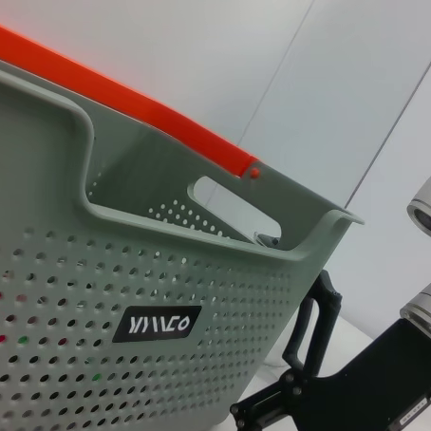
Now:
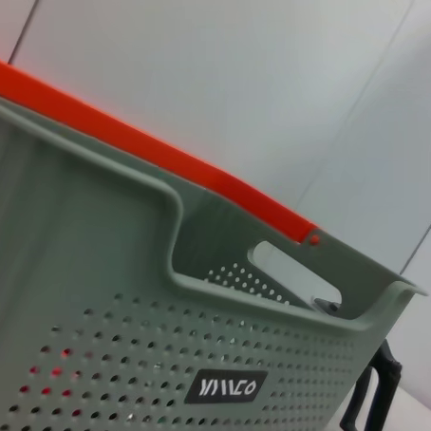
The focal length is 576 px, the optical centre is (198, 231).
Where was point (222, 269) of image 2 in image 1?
[162, 206]
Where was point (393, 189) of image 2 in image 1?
[336, 122]
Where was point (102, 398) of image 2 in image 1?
[19, 341]
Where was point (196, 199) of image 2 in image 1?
[132, 134]
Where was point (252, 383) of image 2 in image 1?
[186, 318]
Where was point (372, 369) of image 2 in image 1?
[313, 301]
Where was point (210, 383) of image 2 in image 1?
[139, 320]
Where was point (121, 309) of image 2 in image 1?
[34, 244]
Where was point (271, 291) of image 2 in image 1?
[212, 228]
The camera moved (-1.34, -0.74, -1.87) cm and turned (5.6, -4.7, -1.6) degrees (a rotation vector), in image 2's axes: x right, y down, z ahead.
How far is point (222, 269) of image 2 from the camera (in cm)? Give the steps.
Same point in image 1: (162, 206)
Lens distortion: small
Corrected for the turn = (162, 206) rotated by (-5.6, 4.7, 1.6) degrees = (209, 262)
Parallax in x = 209 − 222 = -13 px
Pixels from centre = 209 − 198 = 11 px
Depth = (focal length × move right − pixels from centre × move ahead) / parallax = (576 × (-1.34) − 11 × (-1.87)) / (-13) = (-771.84 − (-20.57)) / (-13) = -751.27 / (-13) = 57.8 cm
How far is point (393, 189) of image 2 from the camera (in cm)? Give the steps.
Same point in image 1: (336, 122)
Lens distortion: small
Corrected for the turn = (336, 122) rotated by (-5.6, 4.7, 1.6) degrees = (387, 182)
Parallax in y = 182 − 189 = -7 px, too small to triangulate
Estimated depth ≈ 83.7 cm
